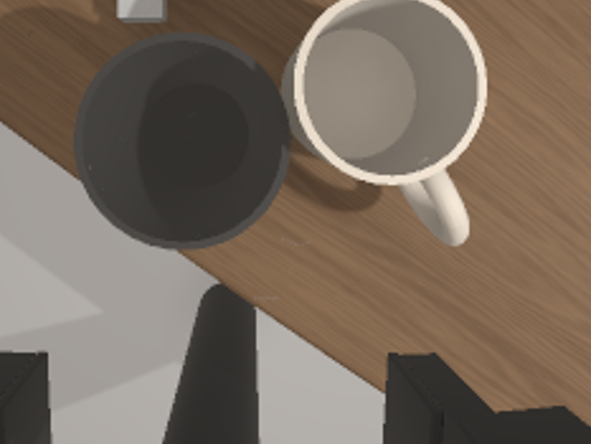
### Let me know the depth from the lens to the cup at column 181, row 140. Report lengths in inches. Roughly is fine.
Approx. 14 in.

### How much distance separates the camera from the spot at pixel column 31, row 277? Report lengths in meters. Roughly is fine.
Approx. 1.20 m.

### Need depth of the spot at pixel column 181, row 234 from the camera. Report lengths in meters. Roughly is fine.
Approx. 0.27 m.

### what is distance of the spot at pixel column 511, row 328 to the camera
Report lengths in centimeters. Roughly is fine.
Approx. 37 cm.

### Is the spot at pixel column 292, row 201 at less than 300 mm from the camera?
No.

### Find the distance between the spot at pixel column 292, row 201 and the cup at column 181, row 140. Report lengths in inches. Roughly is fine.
Approx. 2 in.

